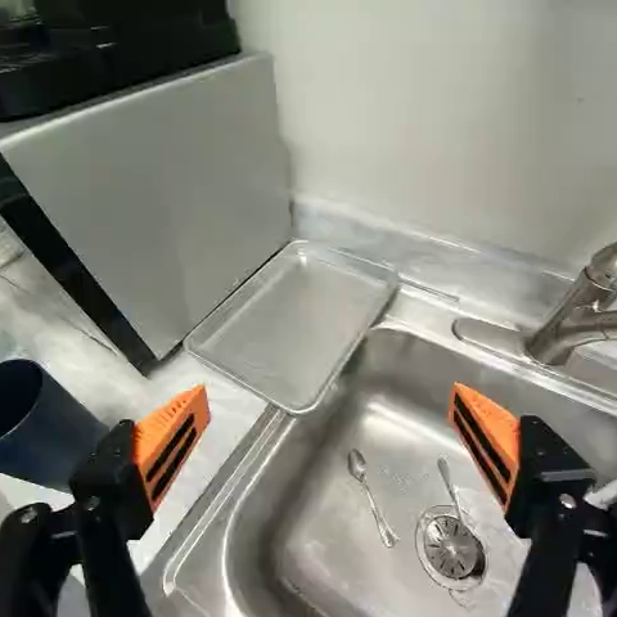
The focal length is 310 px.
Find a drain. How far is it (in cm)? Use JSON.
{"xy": [450, 552], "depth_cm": 48.8}
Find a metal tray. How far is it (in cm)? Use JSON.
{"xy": [287, 330], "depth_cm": 50.9}
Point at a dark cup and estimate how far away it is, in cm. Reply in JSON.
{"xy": [13, 437], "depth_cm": 23.5}
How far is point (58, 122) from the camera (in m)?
0.241
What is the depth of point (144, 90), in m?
0.291
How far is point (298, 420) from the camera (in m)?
0.408
